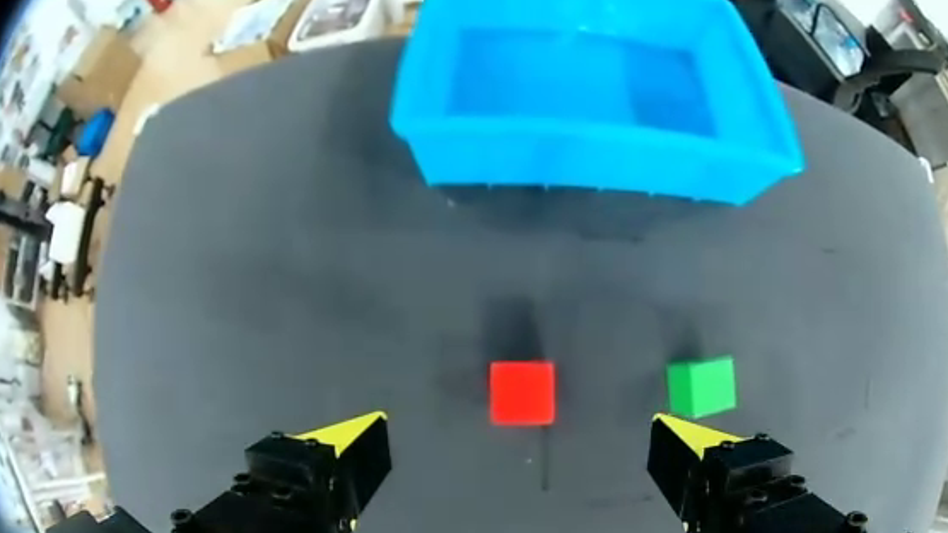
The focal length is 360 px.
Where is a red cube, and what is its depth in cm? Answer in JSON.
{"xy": [521, 385], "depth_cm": 16.7}
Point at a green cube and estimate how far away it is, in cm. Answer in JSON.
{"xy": [699, 385], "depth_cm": 17.2}
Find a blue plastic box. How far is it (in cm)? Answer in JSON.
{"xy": [550, 74], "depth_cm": 23.3}
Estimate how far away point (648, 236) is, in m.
0.215
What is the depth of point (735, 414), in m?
0.197
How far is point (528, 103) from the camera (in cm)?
22.8
